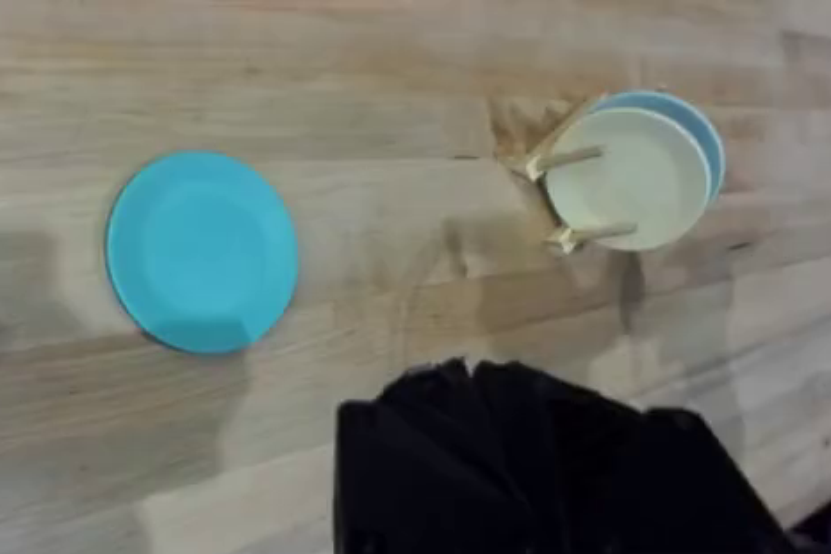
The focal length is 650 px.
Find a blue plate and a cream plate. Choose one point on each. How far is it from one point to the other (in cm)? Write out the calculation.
Blue plate: pixel (698, 132), depth: about 45.2 cm
Cream plate: pixel (632, 170), depth: about 47.3 cm
Difference in the image plane: about 4.2 cm
Depth difference = 47.3 - 45.2 = 2.1 cm
Straight-line distance = sqrt(difference in the image plane^2 + depth difference^2) = sqrt(4.2^2 + 2.1^2) = 4.7 cm
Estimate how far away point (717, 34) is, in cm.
67.7
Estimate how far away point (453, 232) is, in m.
0.48
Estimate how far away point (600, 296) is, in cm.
57.2
